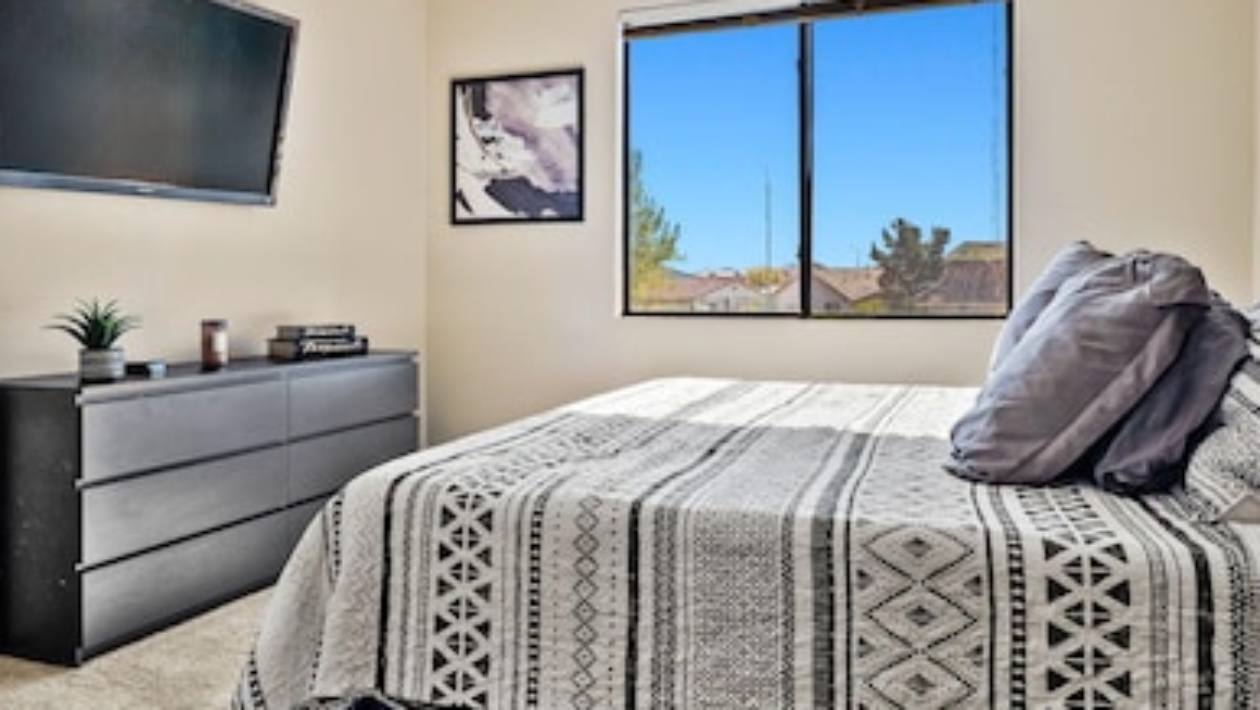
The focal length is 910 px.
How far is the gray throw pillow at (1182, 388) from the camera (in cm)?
163.6
